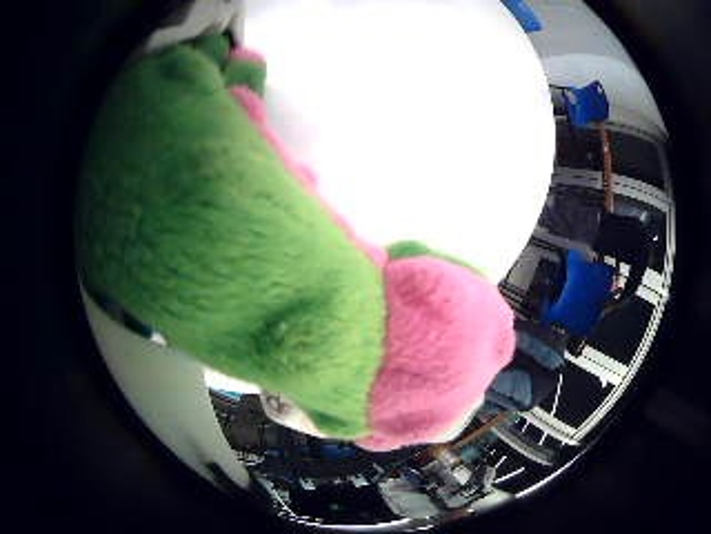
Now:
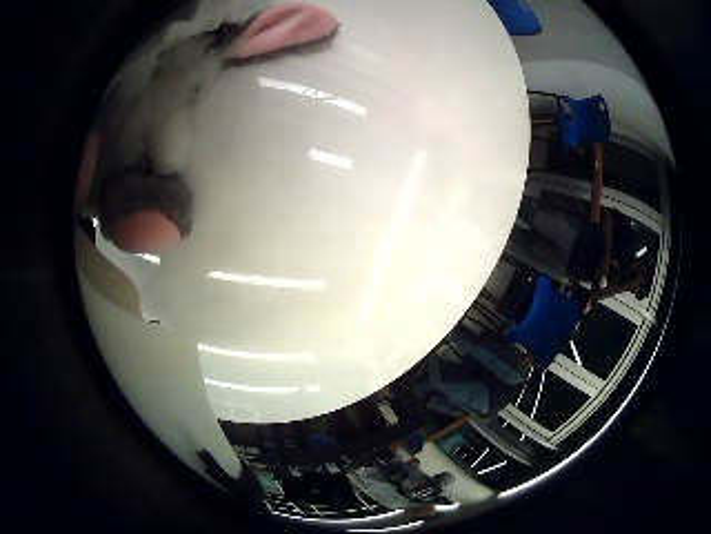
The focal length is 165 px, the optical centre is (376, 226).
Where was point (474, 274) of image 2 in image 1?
[544, 144]
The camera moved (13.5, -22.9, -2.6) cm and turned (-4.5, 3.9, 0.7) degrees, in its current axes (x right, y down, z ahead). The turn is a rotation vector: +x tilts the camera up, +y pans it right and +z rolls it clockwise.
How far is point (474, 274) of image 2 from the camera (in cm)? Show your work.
Same point in image 1: (544, 144)
Lens distortion: too large to triangulate
Depth by eye ≈ 21.1 cm
